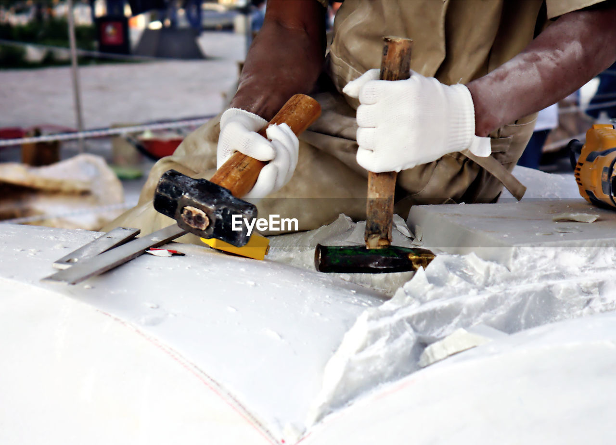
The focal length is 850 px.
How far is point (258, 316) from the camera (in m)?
0.898
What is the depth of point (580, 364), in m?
0.759
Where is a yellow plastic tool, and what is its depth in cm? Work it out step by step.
Location: (245, 250)
Opposite edges: (200, 240), (268, 248)
Size in pixels = √((268 − 200)² + (248 − 240)²) = 68 px
Real size ≈ 8.9 cm
Distance from the camera = focal length × real size / size in pixels = 850 × 8.9 / 68 = 111.2 cm
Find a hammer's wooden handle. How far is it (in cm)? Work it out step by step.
Location: (386, 179)
Opposite edges: (375, 247), (399, 37)
Size in pixels = √((399 − 375)² + (247 − 37)²) = 211 px
Real size ≈ 25.9 cm
Distance from the camera = focal length × real size / size in pixels = 850 × 25.9 / 211 = 104.3 cm
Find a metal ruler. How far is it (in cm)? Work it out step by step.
Location: (109, 253)
Opposite edges: (42, 279), (182, 229)
Size in pixels = √((182 − 42)² + (279 − 229)²) = 149 px
Real size ≈ 17.3 cm
Distance from the camera = focal length × real size / size in pixels = 850 × 17.3 / 149 = 98.7 cm
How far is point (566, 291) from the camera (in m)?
0.914
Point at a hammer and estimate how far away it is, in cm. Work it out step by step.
Location: (378, 201)
Opposite edges: (368, 271), (402, 39)
Size in pixels = √((402 − 368)² + (271 − 39)²) = 234 px
Real size ≈ 28.0 cm
Distance from the camera = focal length × real size / size in pixels = 850 × 28.0 / 234 = 101.7 cm
